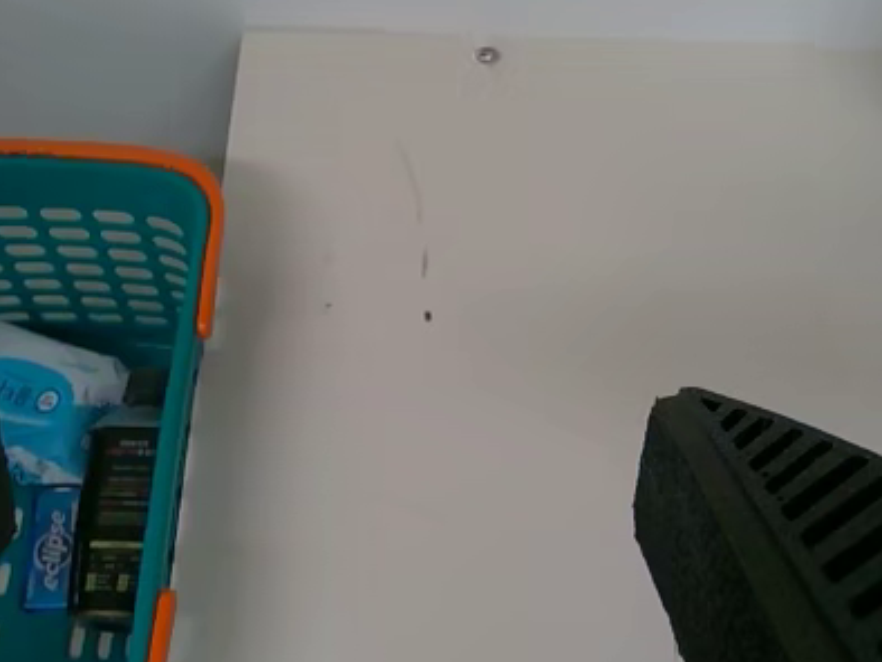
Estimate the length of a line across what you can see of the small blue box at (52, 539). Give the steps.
True size ≈ 7.5 cm
Opposite edges: (44, 609), (59, 489)
Apparent size = sqrt((59 - 44)^2 + (609 - 489)^2) = 121 px
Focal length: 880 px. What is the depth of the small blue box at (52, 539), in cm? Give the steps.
Depth = focal length * true size / apparent size = 880 * 7.5 / 121 = 54.5 cm
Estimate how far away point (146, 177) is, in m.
0.499
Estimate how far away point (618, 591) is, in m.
0.431
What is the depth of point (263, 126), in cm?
56.0
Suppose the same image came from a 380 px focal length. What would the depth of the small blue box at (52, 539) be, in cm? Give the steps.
Depth = focal length * true size / apparent size = 380 * 7.5 / 121 = 23.6 cm
